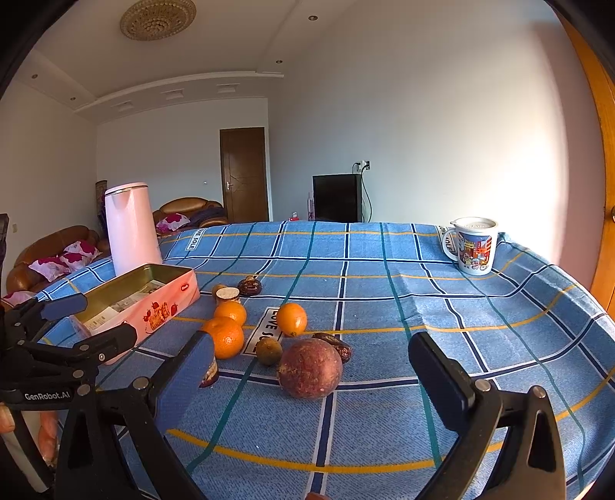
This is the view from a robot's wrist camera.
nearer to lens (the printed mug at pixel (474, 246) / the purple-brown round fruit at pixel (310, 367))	The purple-brown round fruit.
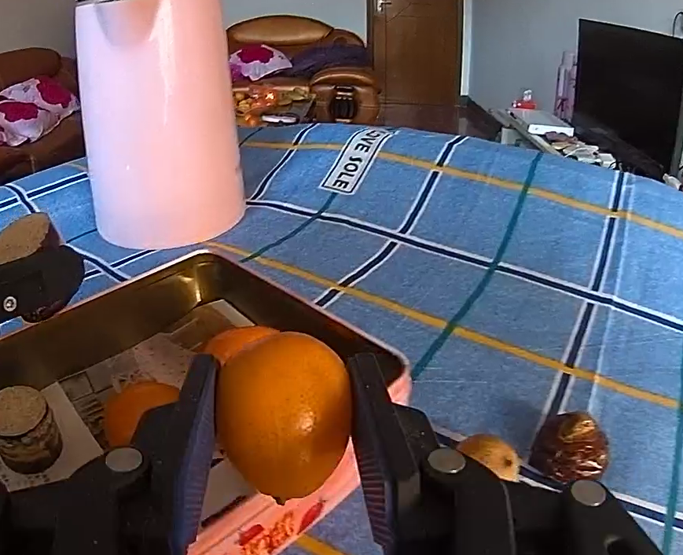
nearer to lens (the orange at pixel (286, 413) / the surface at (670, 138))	The orange at pixel (286, 413).
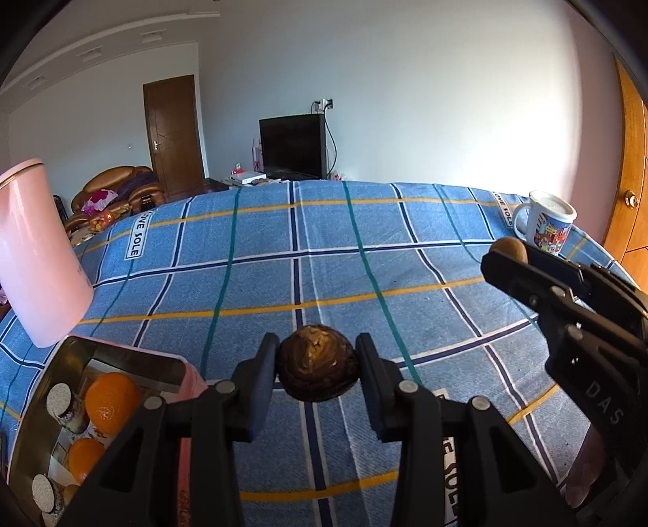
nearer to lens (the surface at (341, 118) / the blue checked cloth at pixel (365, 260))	The blue checked cloth at pixel (365, 260).
